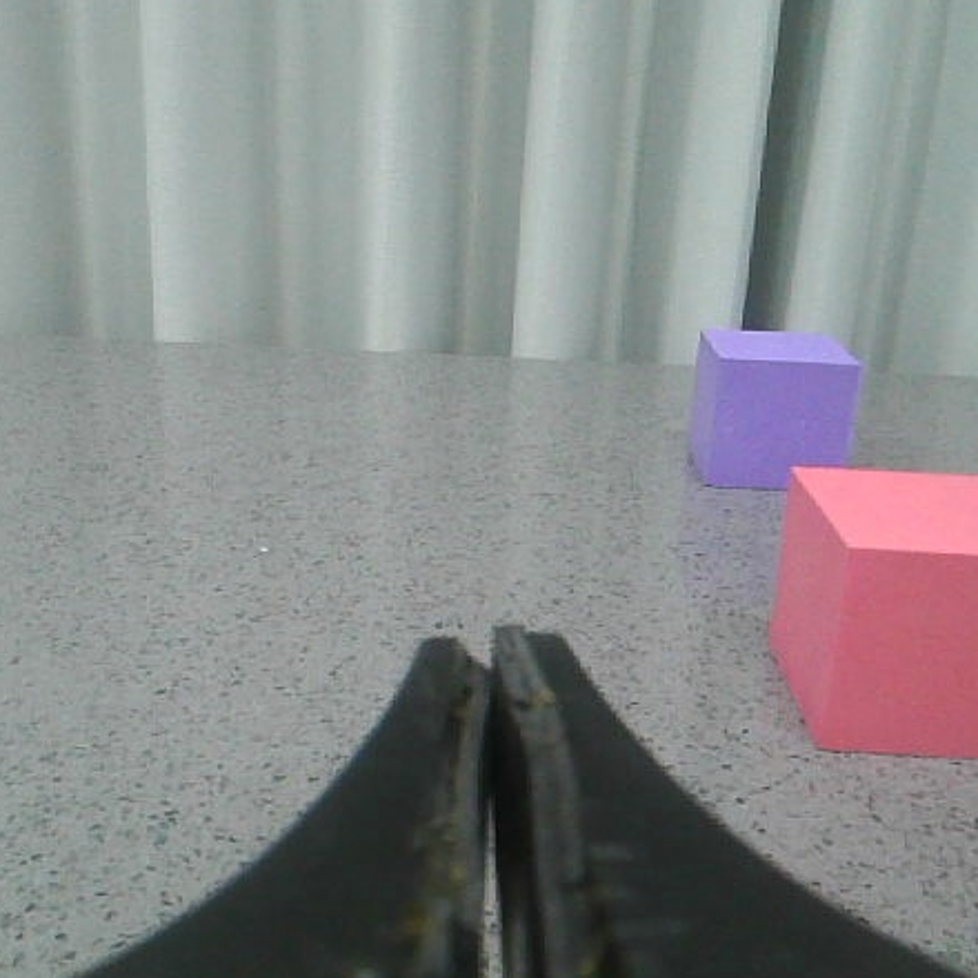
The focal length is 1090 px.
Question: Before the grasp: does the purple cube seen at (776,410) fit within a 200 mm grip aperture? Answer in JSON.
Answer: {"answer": true}

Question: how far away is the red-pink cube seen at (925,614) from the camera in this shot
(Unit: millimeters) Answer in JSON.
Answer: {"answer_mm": 283}

